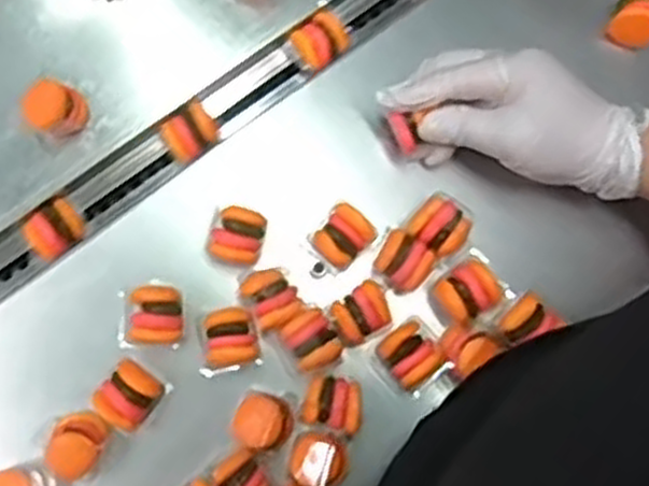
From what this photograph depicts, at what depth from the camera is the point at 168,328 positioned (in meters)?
0.48

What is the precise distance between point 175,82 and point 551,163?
25.4 centimetres

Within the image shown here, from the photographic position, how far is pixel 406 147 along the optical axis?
498mm

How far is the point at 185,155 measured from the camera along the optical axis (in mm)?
518

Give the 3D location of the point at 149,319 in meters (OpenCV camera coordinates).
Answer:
(-0.099, 0.043, 0.478)

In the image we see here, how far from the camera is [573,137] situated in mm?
475

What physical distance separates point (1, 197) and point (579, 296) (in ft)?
1.14

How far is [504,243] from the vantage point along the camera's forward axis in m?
0.51

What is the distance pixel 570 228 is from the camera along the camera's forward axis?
0.52 m

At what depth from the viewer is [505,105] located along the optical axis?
1.575 ft

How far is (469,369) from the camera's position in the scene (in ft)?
1.56

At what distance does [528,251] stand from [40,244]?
29.1 centimetres

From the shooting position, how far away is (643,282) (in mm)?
514

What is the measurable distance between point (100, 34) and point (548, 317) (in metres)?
0.34

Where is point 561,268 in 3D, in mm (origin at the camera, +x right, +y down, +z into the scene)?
(139, 14, 511)

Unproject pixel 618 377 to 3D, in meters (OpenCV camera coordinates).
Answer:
(0.100, 0.046, 0.301)
